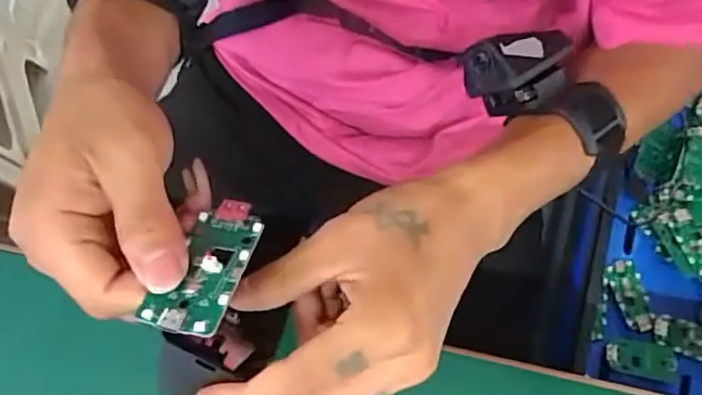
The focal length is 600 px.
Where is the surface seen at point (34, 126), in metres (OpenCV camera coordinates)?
(-0.537, -0.121, 1.021)

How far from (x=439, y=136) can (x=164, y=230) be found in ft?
0.964

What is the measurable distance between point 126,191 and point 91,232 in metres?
0.021

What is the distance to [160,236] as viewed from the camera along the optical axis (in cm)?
23.5

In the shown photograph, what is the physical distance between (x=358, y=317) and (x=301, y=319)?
0.190 ft

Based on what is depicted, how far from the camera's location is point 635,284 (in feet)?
1.811

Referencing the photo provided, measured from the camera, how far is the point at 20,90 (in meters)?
1.030

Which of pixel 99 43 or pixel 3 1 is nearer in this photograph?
pixel 99 43

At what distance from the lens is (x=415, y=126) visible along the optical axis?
490 mm

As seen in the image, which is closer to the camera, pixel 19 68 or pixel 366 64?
pixel 366 64

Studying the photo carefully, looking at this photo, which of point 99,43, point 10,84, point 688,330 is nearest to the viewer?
point 99,43

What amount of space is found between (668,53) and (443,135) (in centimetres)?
17.8

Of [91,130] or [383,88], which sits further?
[383,88]

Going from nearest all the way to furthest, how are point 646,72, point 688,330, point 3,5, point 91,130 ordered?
point 91,130, point 646,72, point 688,330, point 3,5

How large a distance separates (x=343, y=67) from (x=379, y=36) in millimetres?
36

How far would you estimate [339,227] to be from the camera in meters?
0.261

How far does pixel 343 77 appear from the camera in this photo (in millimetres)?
453

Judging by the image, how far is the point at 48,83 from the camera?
1.165 metres

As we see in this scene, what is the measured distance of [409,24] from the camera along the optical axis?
0.430 meters

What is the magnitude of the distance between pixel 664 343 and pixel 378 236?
0.408m

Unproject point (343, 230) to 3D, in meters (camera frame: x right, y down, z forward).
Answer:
(-0.003, 0.014, 0.259)

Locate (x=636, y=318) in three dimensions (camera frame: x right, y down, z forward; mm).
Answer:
(257, 109, 543)

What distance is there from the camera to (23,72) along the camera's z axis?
1065 millimetres
